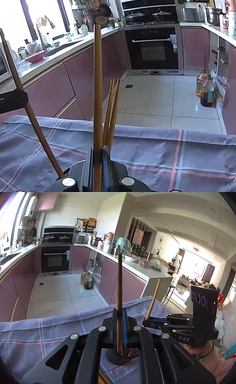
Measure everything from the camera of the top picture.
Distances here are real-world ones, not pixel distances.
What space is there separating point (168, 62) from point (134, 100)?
2.908 ft

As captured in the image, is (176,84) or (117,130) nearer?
(117,130)

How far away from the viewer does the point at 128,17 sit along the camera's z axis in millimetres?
2297

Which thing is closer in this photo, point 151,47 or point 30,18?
point 30,18

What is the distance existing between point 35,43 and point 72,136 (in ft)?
4.623

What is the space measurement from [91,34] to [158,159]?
2167 millimetres

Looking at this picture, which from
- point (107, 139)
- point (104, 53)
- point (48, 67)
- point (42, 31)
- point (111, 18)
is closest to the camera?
point (107, 139)

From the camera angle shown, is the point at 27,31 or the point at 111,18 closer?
the point at 27,31

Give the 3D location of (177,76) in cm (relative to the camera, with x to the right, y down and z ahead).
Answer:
(92.8, -31.4, 229.4)

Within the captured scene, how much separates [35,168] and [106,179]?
30.7 cm

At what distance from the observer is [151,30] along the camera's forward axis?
211.7 cm

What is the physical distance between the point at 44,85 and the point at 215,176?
1.020 meters

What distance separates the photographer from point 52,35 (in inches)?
67.65

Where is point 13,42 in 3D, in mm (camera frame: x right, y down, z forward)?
(-1078, -607, 1342)

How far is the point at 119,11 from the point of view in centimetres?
255.8

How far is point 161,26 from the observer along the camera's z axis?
203.5 centimetres

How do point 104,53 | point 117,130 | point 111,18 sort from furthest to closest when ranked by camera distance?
point 111,18 > point 104,53 > point 117,130

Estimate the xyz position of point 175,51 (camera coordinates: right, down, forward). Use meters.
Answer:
(0.860, -0.662, 2.153)

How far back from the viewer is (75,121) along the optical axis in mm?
422

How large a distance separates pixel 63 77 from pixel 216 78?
1.476 metres

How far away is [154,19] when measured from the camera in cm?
218.9

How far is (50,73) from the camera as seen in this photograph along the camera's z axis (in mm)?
1013

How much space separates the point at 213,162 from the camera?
0.239 meters
